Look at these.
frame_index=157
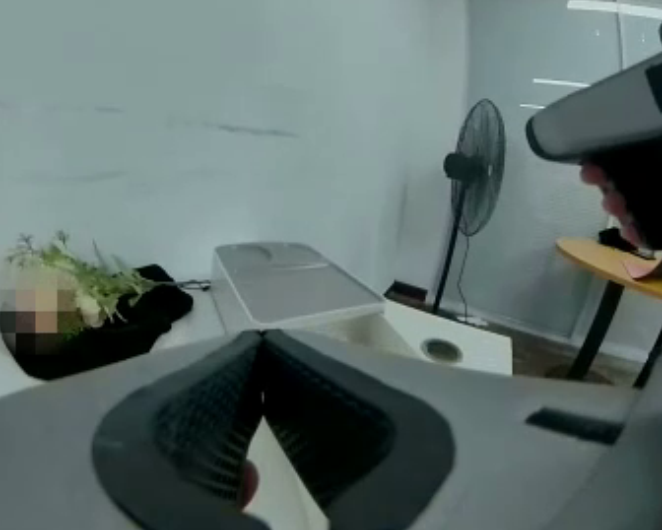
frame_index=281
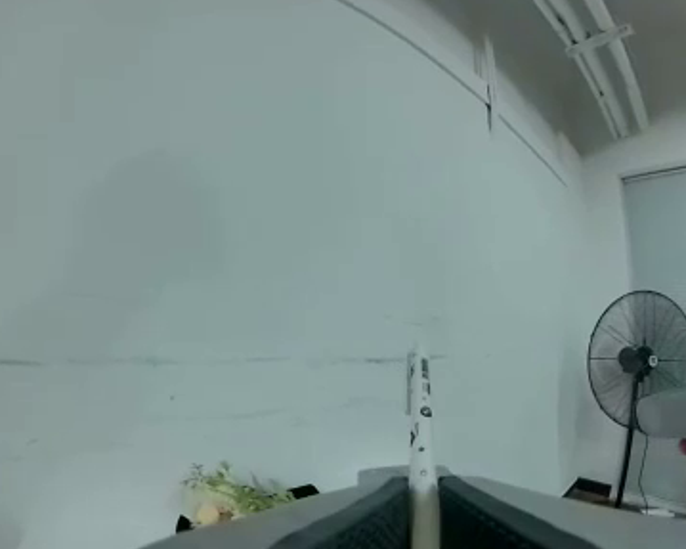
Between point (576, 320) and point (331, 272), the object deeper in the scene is point (576, 320).
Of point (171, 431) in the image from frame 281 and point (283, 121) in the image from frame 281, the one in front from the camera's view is point (171, 431) in the image from frame 281.
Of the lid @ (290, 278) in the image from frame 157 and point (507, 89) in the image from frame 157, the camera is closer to the lid @ (290, 278) in the image from frame 157.
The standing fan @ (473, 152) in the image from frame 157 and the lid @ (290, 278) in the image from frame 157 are one hundred sixty-nine centimetres apart.
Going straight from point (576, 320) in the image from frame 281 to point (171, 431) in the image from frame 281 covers two hundred centimetres.
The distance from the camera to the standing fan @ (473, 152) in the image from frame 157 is one hundred seventy-one centimetres.
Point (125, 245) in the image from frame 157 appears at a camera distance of forty-four centimetres.
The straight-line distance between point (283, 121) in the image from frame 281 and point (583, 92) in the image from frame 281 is two hundred seventy-seven centimetres.
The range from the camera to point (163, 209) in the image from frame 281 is fifty-three centimetres.
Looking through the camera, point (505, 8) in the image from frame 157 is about one hundred fifty-five centimetres away.
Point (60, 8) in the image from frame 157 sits nineteen centimetres from the camera.
